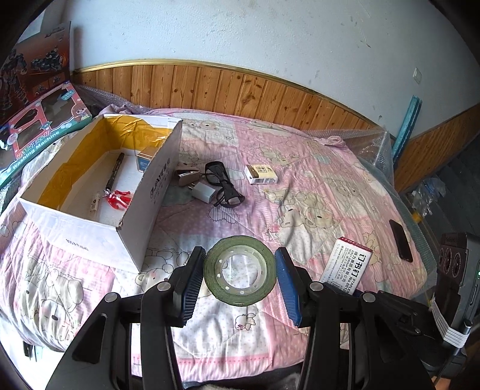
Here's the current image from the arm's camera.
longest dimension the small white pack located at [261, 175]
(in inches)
3.3 in end to end.

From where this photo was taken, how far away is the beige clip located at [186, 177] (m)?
Estimated at 0.392 m.

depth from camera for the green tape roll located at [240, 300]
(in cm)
10.8 cm, roughly.

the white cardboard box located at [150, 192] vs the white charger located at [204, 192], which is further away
The white charger.

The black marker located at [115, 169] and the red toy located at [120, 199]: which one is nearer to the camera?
The red toy, by the look of it.

